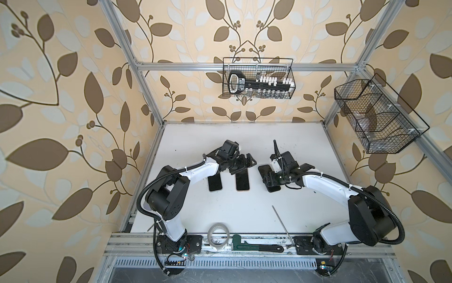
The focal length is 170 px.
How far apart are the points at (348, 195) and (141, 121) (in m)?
1.03
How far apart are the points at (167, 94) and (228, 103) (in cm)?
39.1
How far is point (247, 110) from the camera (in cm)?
118.6
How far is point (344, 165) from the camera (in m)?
1.06
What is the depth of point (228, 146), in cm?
71.9
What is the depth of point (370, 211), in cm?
46.9
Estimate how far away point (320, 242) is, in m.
0.65
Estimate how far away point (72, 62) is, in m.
0.61
